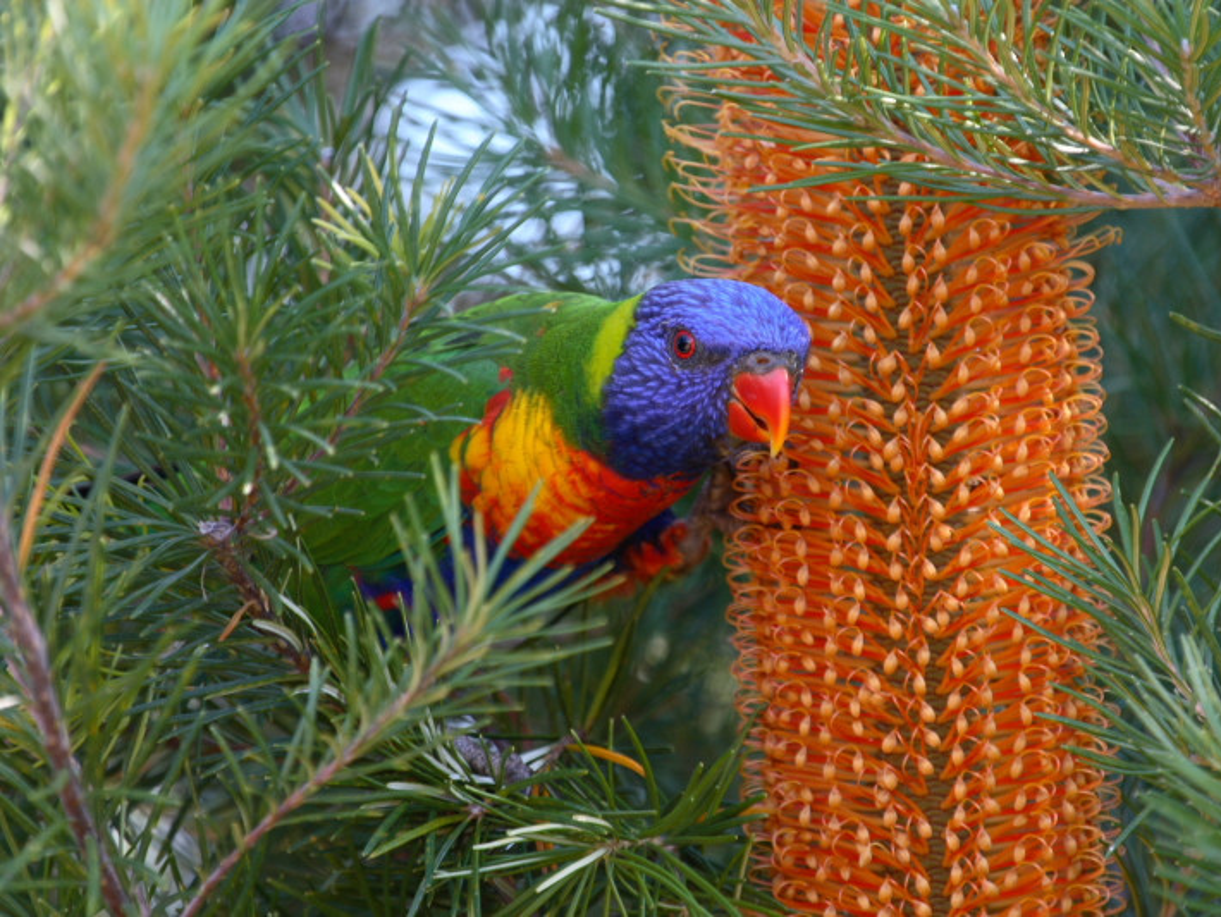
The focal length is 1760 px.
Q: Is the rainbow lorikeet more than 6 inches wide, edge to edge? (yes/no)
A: No.
